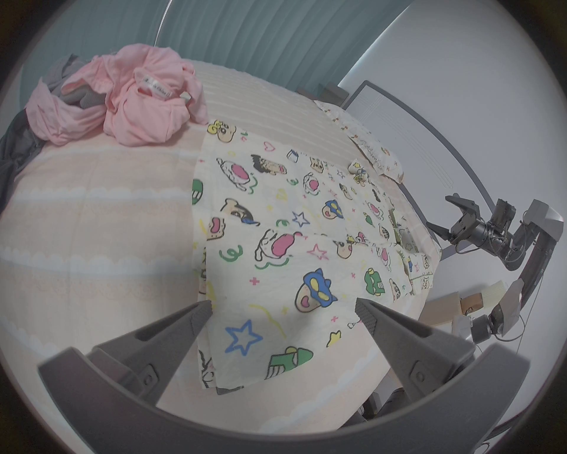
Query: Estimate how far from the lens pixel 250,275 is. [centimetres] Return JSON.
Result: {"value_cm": 12.3}
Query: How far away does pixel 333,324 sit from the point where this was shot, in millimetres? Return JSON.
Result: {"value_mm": 138}
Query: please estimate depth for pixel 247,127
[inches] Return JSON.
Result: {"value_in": 11.1}
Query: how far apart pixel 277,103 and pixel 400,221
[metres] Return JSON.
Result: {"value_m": 0.628}
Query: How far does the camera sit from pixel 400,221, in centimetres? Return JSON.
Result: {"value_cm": 40.2}
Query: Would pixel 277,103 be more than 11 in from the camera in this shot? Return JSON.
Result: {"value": true}
